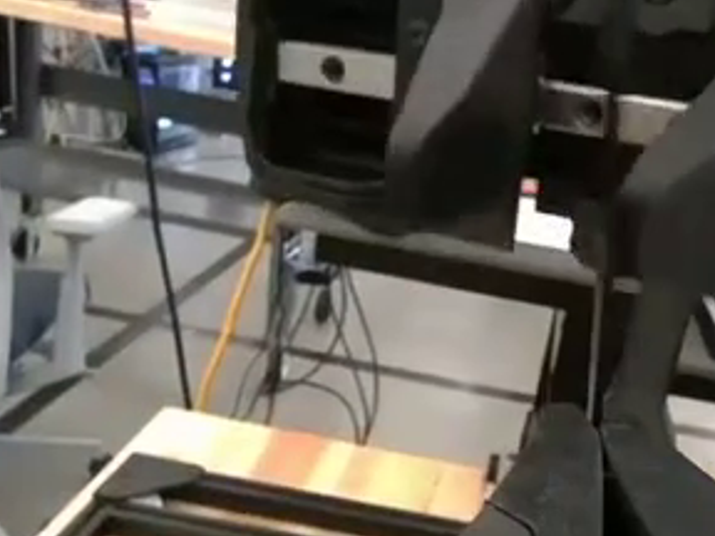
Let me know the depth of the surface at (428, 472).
Roughly 75.3 cm
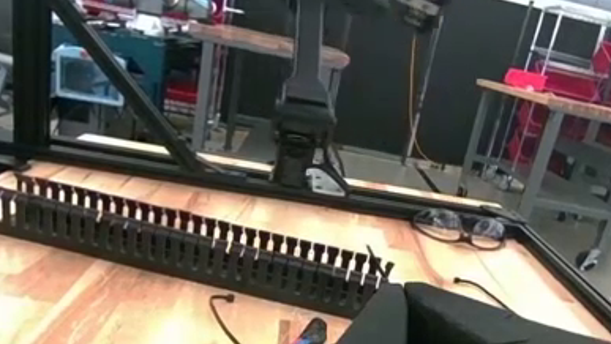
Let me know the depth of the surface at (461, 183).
Roughly 414.4 cm
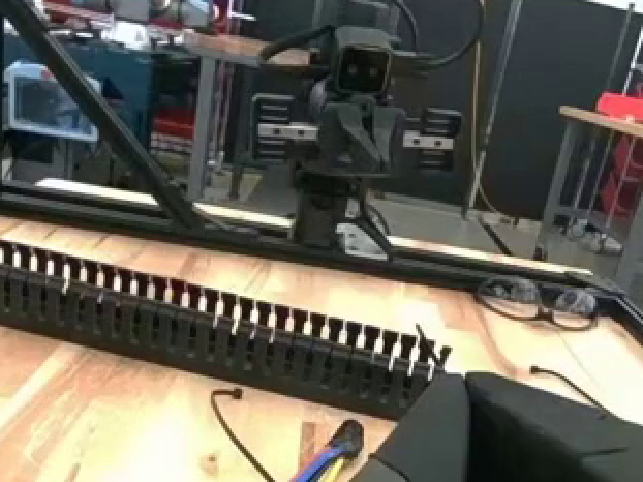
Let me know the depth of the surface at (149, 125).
Roughly 260.3 cm
